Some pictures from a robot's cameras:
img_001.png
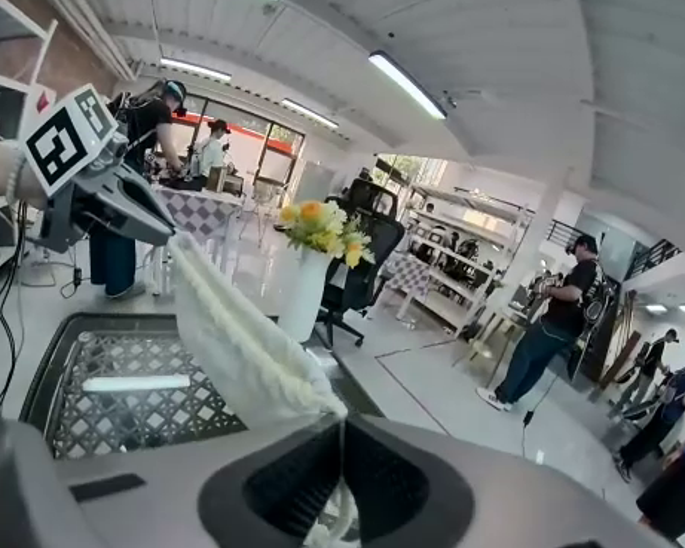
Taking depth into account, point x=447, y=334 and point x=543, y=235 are 1.96 metres apart.
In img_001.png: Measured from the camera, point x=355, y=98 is 3.39 metres away.
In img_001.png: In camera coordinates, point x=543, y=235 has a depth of 2.47 metres.
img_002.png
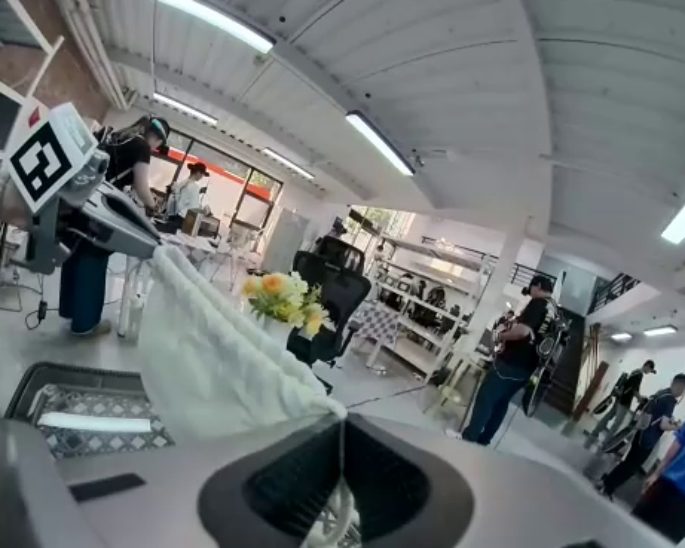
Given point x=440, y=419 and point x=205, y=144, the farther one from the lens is point x=205, y=144.
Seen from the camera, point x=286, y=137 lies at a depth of 3.77 metres.
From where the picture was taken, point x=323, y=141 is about 3.63 metres away.
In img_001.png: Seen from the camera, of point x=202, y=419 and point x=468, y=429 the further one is point x=468, y=429.
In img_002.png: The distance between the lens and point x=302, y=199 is 5.62 metres.
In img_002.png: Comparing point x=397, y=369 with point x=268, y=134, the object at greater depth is point x=268, y=134.
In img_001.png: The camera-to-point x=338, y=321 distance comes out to 1.85 metres.
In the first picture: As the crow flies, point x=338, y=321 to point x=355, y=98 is 3.76 metres.
